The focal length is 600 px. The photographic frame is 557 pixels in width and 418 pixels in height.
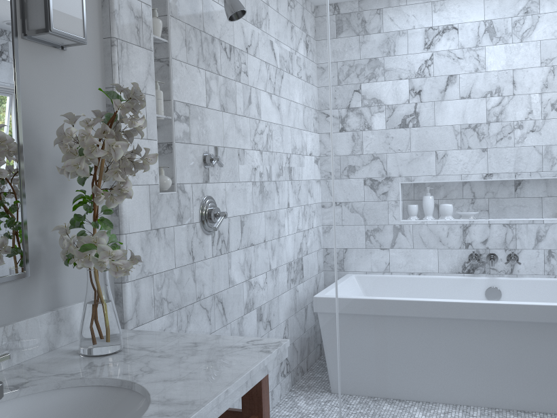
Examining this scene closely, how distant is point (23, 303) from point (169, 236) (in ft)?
10.6

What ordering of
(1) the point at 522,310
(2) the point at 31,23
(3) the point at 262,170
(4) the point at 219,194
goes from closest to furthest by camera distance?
(2) the point at 31,23 < (1) the point at 522,310 < (4) the point at 219,194 < (3) the point at 262,170

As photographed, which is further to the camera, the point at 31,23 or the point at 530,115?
the point at 530,115

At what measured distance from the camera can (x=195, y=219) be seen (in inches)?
197

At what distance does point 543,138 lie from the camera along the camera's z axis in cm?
561

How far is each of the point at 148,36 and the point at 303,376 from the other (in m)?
3.38

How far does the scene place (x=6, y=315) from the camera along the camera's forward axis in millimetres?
1567

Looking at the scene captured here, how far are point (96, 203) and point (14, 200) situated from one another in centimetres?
21

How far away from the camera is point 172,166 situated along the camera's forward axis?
515 centimetres

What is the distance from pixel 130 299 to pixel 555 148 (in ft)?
15.5

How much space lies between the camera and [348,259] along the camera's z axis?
5.88 metres

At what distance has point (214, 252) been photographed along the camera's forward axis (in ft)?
16.2

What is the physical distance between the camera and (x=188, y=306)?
4.66m

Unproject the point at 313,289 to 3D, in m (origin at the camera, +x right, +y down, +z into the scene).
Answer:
(0.33, 0.76, 5.71)

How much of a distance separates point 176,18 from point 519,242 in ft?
12.3

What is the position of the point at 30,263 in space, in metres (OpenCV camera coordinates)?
(-0.68, 0.15, 1.65)

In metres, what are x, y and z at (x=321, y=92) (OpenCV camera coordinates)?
(0.47, -1.28, 6.60)

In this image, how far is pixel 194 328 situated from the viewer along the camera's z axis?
15.1 feet

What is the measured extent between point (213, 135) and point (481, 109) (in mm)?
2629

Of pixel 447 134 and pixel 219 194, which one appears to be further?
pixel 447 134

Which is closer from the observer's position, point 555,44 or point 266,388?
point 266,388

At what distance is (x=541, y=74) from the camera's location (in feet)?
19.1

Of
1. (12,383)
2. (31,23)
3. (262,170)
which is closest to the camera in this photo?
(12,383)
